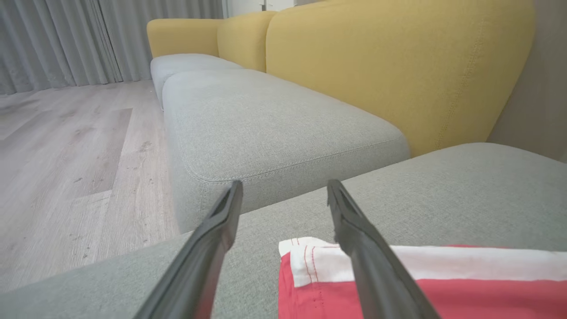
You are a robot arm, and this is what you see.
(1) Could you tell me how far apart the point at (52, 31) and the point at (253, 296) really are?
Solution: 360.2 cm.
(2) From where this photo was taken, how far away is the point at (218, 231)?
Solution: 7.7 cm.
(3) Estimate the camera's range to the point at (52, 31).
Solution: 216.9 cm.
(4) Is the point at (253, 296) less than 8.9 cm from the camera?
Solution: Nope.
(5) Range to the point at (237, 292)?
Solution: 15.4 cm.
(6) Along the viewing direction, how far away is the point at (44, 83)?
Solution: 232.9 cm.
